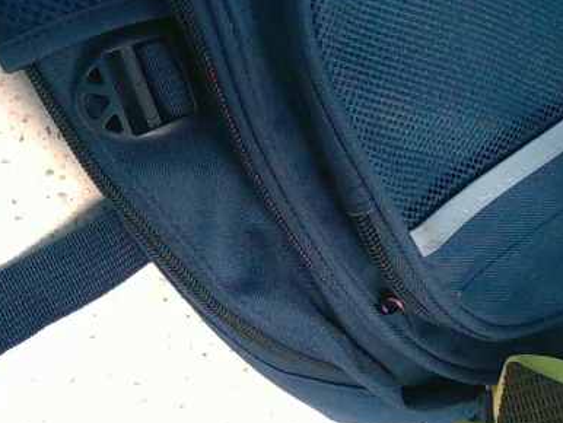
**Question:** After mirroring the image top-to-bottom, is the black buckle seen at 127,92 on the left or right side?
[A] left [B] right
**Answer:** A

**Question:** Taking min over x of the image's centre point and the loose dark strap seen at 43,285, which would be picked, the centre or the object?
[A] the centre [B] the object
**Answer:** B

